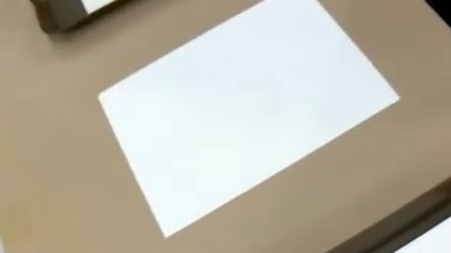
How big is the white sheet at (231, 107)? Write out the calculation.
Physical size: about 25.9 cm
Edge pixels: (131, 167), (349, 39)
Size in pixels = sqrt((349 - 131)^2 + (167 - 39)^2) = 253 px
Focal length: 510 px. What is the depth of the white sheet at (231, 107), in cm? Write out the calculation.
Depth = focal length * physical size / size in pixels = 510 * 25.9 / 253 = 52.2 cm
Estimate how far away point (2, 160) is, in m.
0.550
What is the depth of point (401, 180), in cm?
43.5
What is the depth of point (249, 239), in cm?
45.0
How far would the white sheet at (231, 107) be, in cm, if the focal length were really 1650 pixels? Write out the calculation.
Depth = focal length * physical size / size in pixels = 1650 * 25.9 / 253 = 168.9 cm
